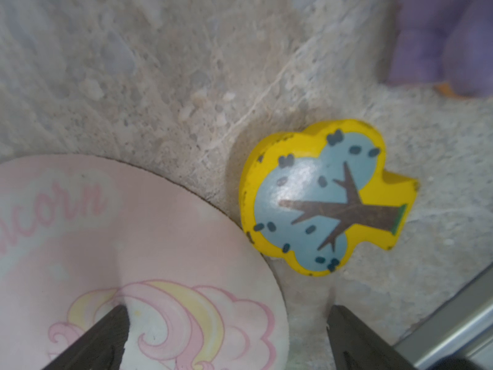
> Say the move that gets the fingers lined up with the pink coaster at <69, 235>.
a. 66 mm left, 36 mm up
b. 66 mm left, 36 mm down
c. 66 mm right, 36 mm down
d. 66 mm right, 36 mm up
a
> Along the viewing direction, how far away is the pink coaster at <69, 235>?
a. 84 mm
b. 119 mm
a
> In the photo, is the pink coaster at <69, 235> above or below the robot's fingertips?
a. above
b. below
a
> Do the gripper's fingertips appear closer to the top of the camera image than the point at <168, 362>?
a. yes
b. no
a
